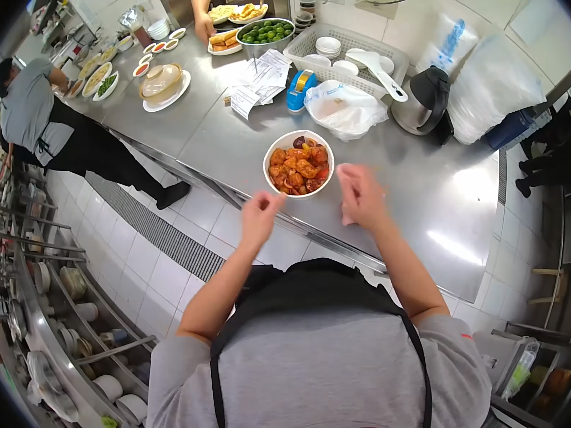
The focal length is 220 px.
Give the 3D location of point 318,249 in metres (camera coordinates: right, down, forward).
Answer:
(0.199, 0.219, 1.317)

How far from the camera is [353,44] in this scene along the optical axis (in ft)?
1.676

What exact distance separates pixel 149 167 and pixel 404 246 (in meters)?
1.776

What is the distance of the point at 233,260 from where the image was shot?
1.171 feet

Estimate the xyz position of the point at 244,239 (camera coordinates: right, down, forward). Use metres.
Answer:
(-0.071, 0.044, 0.373)

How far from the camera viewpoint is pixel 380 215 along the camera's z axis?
334 millimetres

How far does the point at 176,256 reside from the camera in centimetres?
140.0

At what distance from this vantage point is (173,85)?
0.545 meters

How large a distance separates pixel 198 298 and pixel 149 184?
1382mm

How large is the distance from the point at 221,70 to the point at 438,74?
62.1cm

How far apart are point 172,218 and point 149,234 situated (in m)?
0.253

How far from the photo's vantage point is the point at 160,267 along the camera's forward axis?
54.15 inches

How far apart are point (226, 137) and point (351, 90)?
0.349 m

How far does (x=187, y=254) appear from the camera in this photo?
1.386m

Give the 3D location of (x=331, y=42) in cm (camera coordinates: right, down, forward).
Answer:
(13.5, -52.0, 50.2)

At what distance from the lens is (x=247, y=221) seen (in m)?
0.380

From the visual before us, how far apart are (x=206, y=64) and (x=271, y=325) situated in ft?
2.608

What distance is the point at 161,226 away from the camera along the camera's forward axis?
1.479 m
